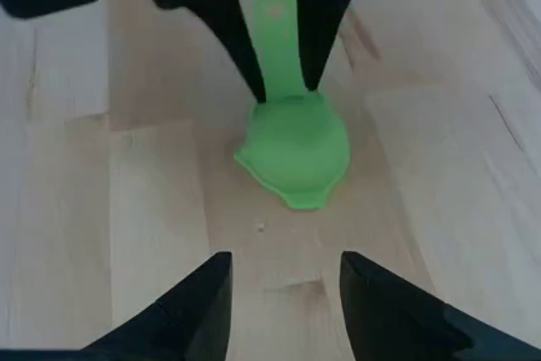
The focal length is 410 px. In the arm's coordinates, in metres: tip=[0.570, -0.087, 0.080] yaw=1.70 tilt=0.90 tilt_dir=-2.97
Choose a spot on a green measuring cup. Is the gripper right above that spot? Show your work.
Green measuring cup: at (294, 149)
Going straight down, the gripper lands at: (281, 331)
Gap right in the picture ~ 0.010 m
Gap up in the picture ~ 0.075 m
Picture right, in the arm's axes = (cos(yaw), sin(yaw)) = (cos(1.70), sin(1.70)) = (-0.129, 0.992)
Picture up, in the arm's axes = (-sin(yaw), cos(yaw)) = (-0.992, -0.129)
Move = gap right * picture right + gap up * picture up = 0.010 * (-0.129, 0.992) + 0.075 * (-0.992, -0.129) = (-0.076, 0.000) m
Target = tip + move = (0.570, -0.087) + (-0.076, 0.000) = (0.494, -0.087) m
Distance to move = sqrt((-0.076)**2 + 0.000**2) = 0.076 m
Lined up (within 0.02 m)? 0.076 >= 0.02, so no
